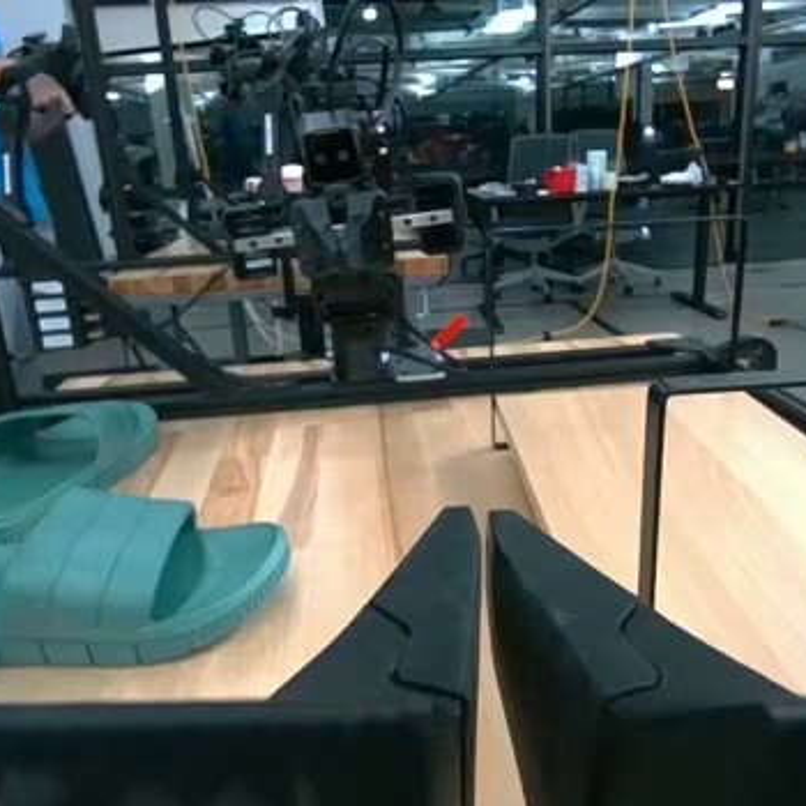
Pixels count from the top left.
As the crow flies, the strap at (79, 586) to the teal rubber at (125, 586) is 1 in.
The physical width of the strap at (79, 586) comes out to 3 in.
Along the camera's viewing axis, the strap at (79, 586) is 15 in out.
